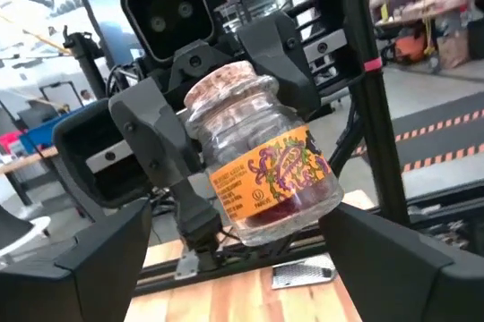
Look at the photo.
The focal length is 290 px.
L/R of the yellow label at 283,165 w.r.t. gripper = right
